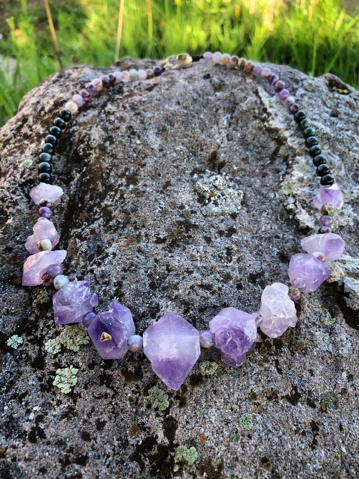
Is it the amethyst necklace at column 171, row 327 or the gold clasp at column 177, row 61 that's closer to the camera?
amethyst necklace
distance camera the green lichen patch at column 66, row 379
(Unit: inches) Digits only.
9.8
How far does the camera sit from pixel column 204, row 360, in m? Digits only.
0.259
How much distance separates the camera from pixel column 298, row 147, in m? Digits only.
0.323
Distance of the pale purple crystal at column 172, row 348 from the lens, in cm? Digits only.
25.0
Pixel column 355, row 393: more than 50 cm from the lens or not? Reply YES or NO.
NO
